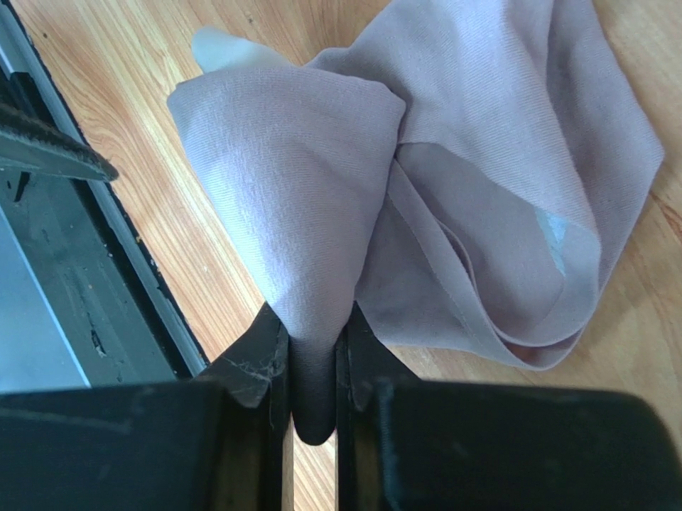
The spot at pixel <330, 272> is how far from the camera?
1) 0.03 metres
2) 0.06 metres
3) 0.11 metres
3
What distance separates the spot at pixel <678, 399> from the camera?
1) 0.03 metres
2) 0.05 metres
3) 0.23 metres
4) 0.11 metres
4
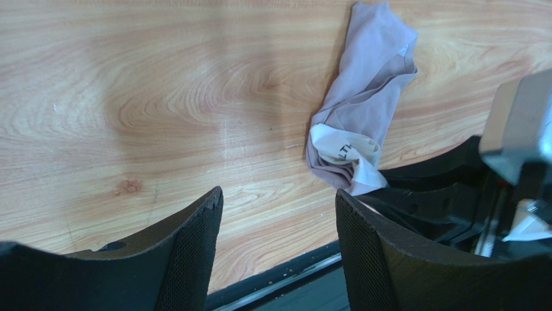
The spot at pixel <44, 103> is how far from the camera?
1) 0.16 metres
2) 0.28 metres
1
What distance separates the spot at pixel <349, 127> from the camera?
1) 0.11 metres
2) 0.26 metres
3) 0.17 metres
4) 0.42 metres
2
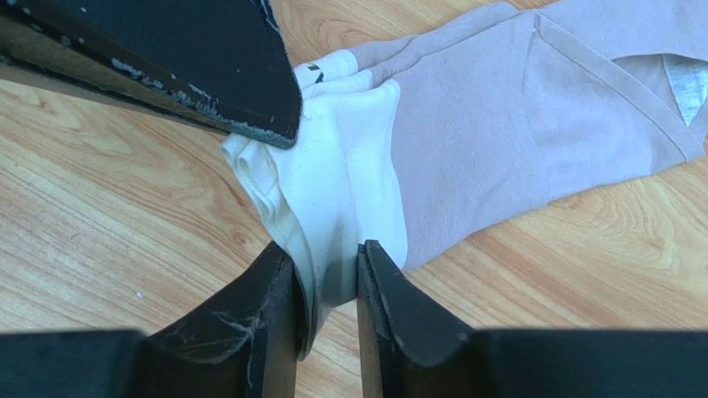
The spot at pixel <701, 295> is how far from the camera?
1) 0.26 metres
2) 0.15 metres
1
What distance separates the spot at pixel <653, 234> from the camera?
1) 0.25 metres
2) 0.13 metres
1
